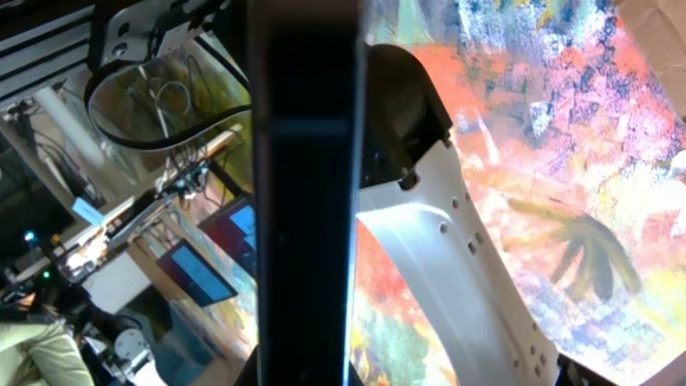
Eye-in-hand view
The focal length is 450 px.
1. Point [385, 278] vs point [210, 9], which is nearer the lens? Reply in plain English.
point [210, 9]
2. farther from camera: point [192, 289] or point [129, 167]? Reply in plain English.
Point [192, 289], it's more distant.
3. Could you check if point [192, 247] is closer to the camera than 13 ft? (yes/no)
Yes
